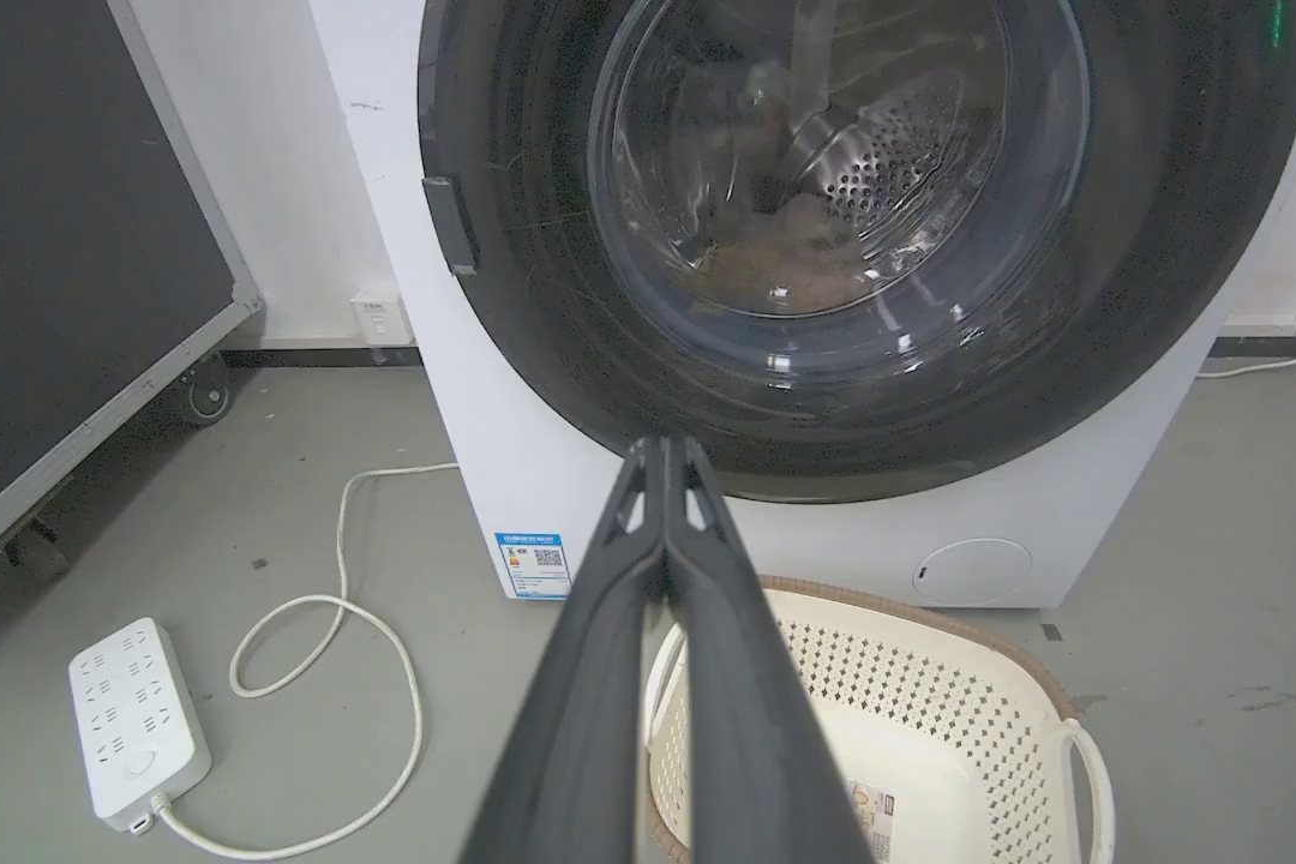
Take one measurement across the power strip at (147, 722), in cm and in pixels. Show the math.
True size ≈ 11.2 cm
Edges: (81, 747), (192, 707)
Apparent size = √((192 - 81)² + (747 - 707)²) = 118 px
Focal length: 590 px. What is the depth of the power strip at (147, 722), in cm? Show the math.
Distance = focal length · true size / apparent size = 590 · 11.2 / 118 = 56.0 cm
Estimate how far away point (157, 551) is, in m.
0.813
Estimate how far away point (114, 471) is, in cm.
96.9
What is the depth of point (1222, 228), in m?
0.317
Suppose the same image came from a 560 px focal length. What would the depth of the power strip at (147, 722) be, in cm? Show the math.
Distance = focal length · true size / apparent size = 560 · 11.2 / 118 = 53.2 cm
